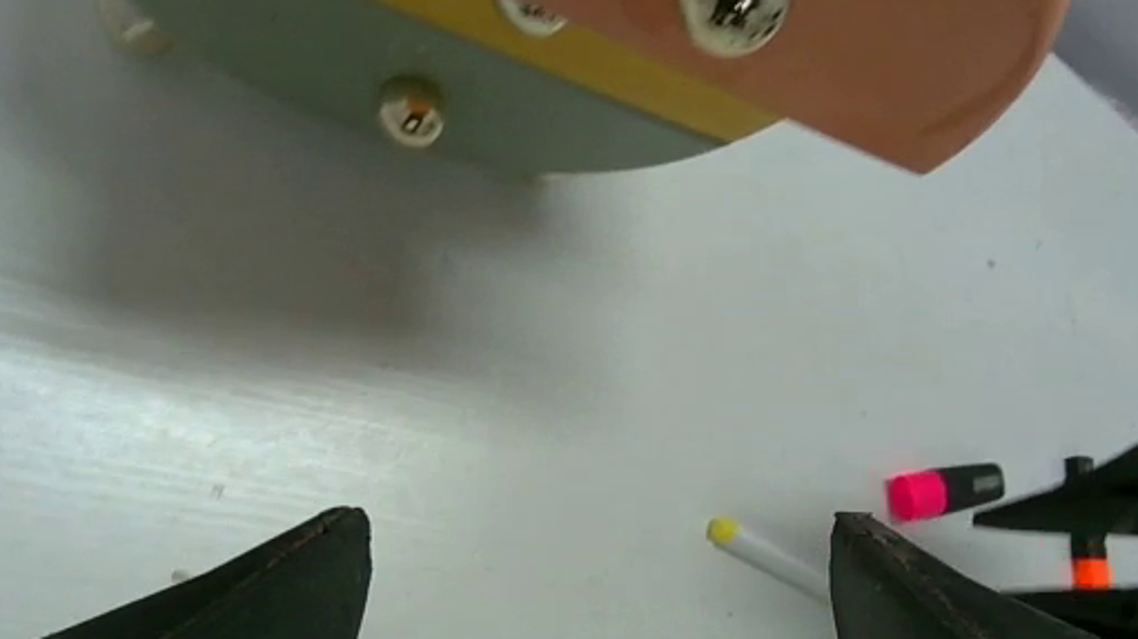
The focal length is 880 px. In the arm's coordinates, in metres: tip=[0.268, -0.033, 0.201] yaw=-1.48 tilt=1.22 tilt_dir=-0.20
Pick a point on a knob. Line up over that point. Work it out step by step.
Knob: pixel (410, 112)
Spot straight below the gripper: (273, 581)
Offset right in the image ≈ 0.011 m
Offset up in the image ≈ 0.149 m
Image right, in the arm's axes = (cos(yaw), sin(yaw)) = (cos(-1.48), sin(-1.48)) = (0.091, -0.996)
Image up, in the arm's axes = (-sin(yaw), cos(yaw)) = (0.996, 0.091)
Move = offset right × image right + offset up × image up = 0.011 × (0.091, -0.996) + 0.149 × (0.996, 0.091) = (0.149, 0.003) m
New position = tip + move = (0.268, -0.033) + (0.149, 0.003) = (0.417, -0.030) m
Distance to move = √(0.149² + 0.003²) = 0.149 m
Already lined up (within 0.02 m)? 0.149 ≥ 0.02, so no
